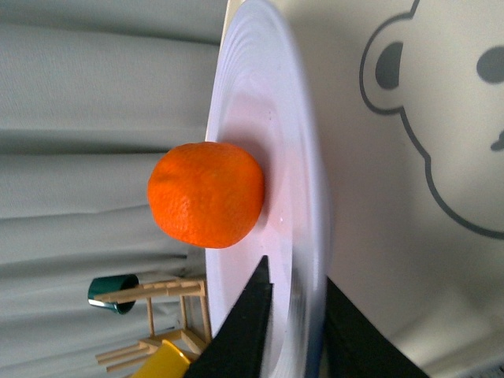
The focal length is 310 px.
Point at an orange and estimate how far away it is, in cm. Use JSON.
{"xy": [205, 187], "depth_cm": 15.6}
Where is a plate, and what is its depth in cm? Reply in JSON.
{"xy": [261, 114], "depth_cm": 17.4}
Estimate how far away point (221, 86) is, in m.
0.22
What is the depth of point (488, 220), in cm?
7.8
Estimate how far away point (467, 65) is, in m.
0.08
